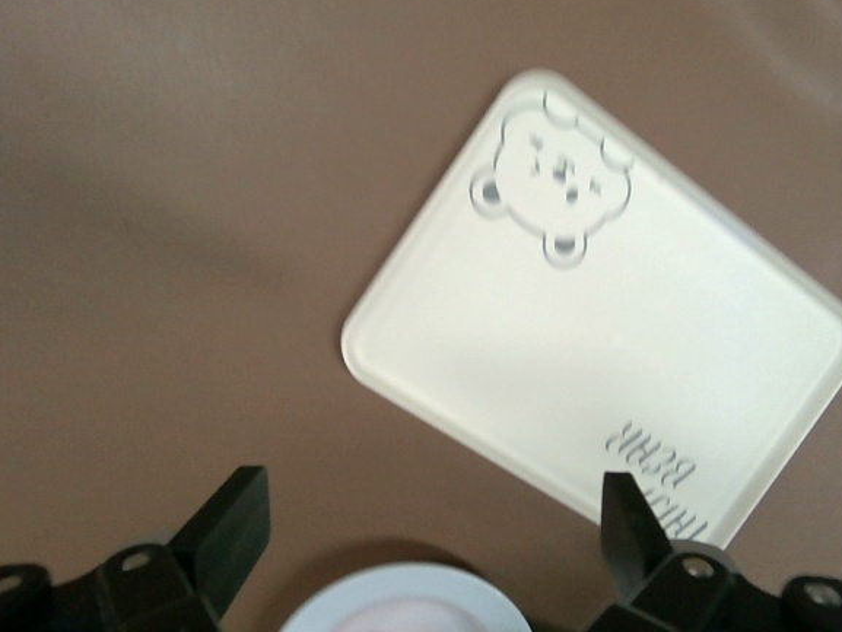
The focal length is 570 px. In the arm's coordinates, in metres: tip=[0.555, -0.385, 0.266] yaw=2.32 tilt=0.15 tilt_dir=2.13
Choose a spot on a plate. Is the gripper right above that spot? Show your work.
Plate: pixel (394, 596)
Where the gripper would land: (404, 331)
Gap right in the picture ≈ -0.016 m
Gap up in the picture ≈ -0.209 m
Picture right, in the arm's axes = (cos(yaw), sin(yaw)) = (cos(2.32), sin(2.32)) = (-0.681, 0.732)
Picture up, in the arm's axes = (-sin(yaw), cos(yaw)) = (-0.732, -0.681)
Move = gap right × picture right + gap up × picture up = -0.016 × (-0.681, 0.732) + (-0.209) × (-0.732, -0.681) = (0.164, 0.131) m
New position = tip + move = (0.555, -0.385) + (0.164, 0.131) = (0.719, -0.254) m
Length of the move = √(0.164² + 0.131²) = 0.210 m
Lined up (within 0.02 m)? 0.210 ≥ 0.02, so no
